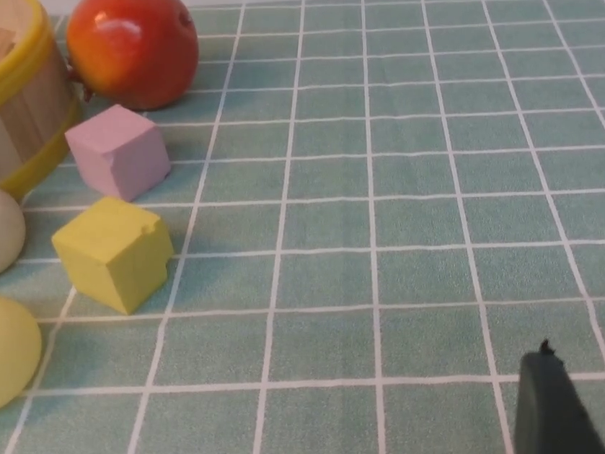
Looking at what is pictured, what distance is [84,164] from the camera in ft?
1.197

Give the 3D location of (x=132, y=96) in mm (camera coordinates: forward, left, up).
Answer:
(407, 102, 78)

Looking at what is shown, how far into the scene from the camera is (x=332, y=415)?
0.254m

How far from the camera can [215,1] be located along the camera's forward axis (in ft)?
1.804

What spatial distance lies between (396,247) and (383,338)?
2.23 inches

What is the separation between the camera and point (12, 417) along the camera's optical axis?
0.270 metres

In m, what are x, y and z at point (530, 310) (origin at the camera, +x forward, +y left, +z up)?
(0.281, -0.100, -0.037)

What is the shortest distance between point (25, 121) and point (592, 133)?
31.7 cm

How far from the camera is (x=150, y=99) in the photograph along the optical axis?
0.412m

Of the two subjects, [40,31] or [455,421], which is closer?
[455,421]

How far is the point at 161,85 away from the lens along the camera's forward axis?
40.7cm

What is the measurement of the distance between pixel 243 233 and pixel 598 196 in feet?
0.611

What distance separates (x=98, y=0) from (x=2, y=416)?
0.234 meters

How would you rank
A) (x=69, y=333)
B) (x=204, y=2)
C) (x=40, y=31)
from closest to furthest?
(x=69, y=333) < (x=40, y=31) < (x=204, y=2)

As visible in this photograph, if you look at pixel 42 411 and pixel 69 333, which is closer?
pixel 42 411

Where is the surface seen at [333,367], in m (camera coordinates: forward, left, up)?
(0.271, -0.013, -0.059)

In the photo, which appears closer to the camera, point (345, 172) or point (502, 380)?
point (502, 380)

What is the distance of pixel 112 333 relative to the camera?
11.70 inches

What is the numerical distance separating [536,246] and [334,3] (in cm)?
30.6

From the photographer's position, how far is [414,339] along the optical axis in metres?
0.276

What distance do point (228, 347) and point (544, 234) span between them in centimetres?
16.2

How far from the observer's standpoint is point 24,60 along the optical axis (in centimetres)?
36.1

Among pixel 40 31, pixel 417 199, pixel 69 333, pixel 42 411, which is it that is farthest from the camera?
pixel 40 31
